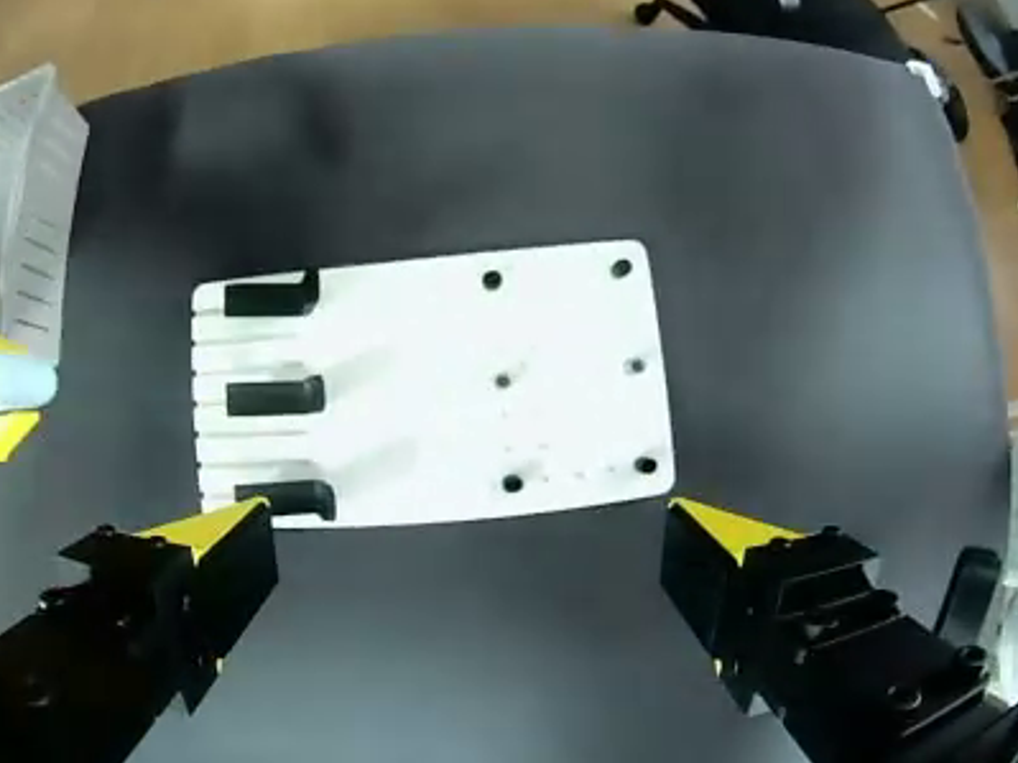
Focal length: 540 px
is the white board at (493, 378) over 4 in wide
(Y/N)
Y.
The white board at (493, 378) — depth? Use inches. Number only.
12.5
